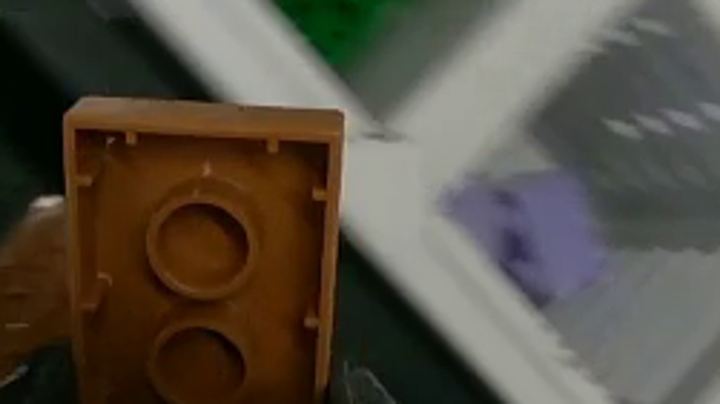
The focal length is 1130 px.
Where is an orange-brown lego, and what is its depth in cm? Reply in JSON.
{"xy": [199, 202], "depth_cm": 12.6}
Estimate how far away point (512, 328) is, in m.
0.224
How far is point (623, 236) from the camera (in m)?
0.325
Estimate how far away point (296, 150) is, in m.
0.130
